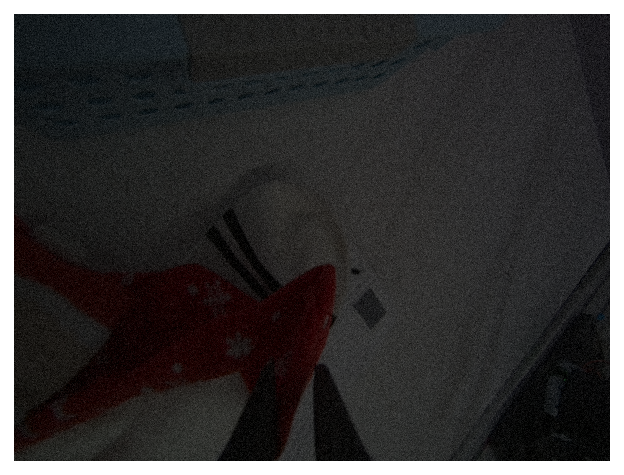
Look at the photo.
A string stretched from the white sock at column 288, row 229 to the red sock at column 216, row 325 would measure 2.3 in.
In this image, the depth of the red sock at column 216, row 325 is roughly 3.8 in.
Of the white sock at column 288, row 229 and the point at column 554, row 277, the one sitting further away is the point at column 554, row 277.
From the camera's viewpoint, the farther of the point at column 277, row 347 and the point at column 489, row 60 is the point at column 489, row 60.
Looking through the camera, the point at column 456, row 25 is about 4.0 in away.
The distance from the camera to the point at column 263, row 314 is 3.8 in.
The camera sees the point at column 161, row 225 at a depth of 5.1 in.
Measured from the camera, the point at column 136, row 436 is 4.5 in away.
